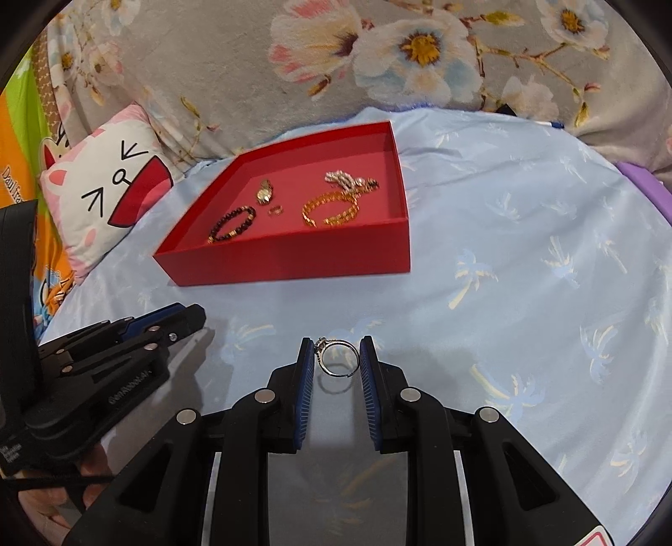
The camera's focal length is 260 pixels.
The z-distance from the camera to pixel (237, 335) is 7.4 inches.
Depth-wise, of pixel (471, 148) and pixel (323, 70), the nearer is pixel (471, 148).
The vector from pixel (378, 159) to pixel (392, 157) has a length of 0.8 inches.
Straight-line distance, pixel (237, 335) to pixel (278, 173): 11.1 inches.
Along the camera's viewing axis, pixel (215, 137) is 19.1 inches out.
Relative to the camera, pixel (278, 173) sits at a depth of 14.7 inches.
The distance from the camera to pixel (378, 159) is 12.9 inches.
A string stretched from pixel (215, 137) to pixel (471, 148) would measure 20.8 inches.
